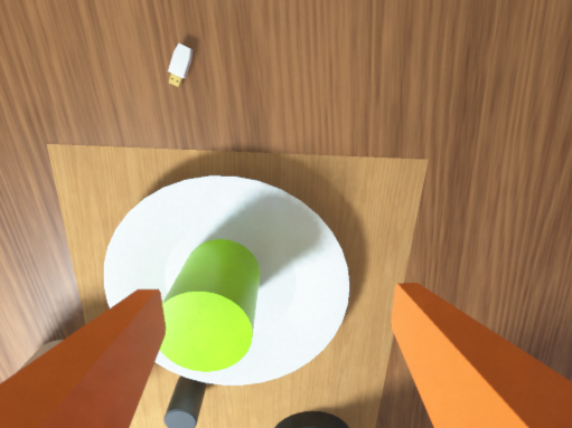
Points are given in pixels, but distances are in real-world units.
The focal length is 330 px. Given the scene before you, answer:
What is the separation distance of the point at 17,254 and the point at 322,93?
0.282 metres

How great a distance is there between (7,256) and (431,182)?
0.354 m

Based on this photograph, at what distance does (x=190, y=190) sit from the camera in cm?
23.7

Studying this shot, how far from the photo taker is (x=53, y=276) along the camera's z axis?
0.281 metres

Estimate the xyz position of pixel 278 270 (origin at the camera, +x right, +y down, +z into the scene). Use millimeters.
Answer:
(-7, 48, 277)

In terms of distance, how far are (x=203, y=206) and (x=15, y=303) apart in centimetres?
20.3

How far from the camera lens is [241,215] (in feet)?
0.835

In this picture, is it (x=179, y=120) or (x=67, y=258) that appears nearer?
(x=179, y=120)

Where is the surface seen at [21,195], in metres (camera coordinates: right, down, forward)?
(-0.207, -0.015, 0.255)

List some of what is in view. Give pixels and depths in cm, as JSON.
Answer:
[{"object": "cylinder", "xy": [212, 307], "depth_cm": 20.0}, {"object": "plate", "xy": [278, 247], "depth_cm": 26.9}, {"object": "plug", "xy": [179, 64], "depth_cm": 21.7}]

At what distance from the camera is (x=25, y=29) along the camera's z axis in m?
0.215

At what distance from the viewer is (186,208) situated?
24.7 centimetres

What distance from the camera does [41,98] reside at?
0.756ft

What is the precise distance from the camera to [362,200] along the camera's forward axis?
0.260 metres

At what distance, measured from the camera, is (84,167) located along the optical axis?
24.8 cm

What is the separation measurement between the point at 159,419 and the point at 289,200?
0.284 metres

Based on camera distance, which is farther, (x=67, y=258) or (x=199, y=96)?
(x=67, y=258)
